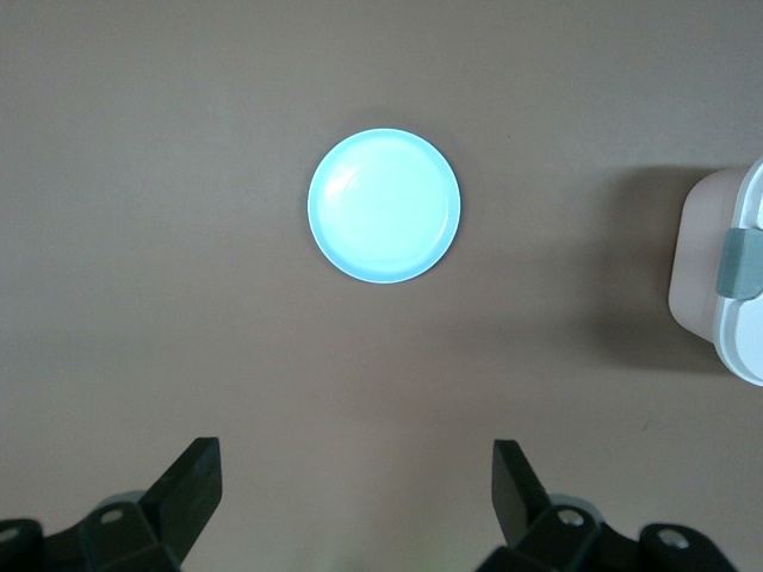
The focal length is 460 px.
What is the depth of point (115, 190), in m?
0.59
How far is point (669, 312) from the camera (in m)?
0.58
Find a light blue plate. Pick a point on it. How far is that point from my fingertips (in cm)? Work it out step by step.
Where the fingertips would meet: at (356, 465), depth: about 16.4 cm
Light blue plate: at (383, 199), depth: about 56.8 cm
Forward = object depth - fingertip depth = 56.8 - 16.4 = 40.4 cm
Right of the fingertips: about 0.8 cm
Down from the fingertips: about -17.5 cm
Distance = sqrt(forward^2 + right^2 + down^2) = sqrt(40.4^2 + 0.8^2 + (-17.5)^2) = 44.0 cm
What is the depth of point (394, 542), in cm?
66.1
